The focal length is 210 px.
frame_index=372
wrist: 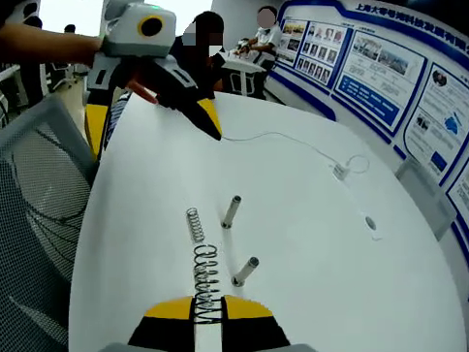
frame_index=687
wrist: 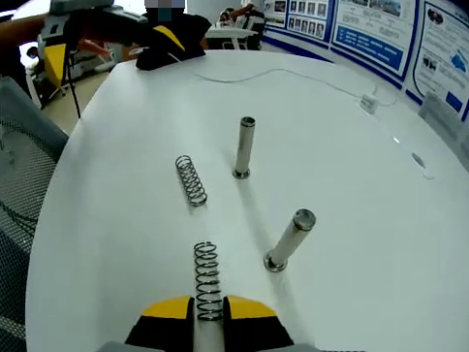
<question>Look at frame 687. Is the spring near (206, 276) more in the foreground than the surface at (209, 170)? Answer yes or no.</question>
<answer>Yes</answer>
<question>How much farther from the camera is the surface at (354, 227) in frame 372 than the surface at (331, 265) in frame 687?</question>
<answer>0.256 metres</answer>
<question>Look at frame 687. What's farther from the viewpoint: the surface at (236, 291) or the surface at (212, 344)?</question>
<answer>The surface at (236, 291)</answer>
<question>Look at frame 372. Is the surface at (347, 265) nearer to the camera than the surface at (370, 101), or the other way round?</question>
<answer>The surface at (347, 265)</answer>
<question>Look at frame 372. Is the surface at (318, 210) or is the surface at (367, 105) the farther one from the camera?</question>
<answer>The surface at (367, 105)</answer>
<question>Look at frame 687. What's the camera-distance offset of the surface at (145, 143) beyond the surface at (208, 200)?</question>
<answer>About 0.051 metres</answer>
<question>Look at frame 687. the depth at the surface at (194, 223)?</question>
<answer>About 0.152 metres</answer>
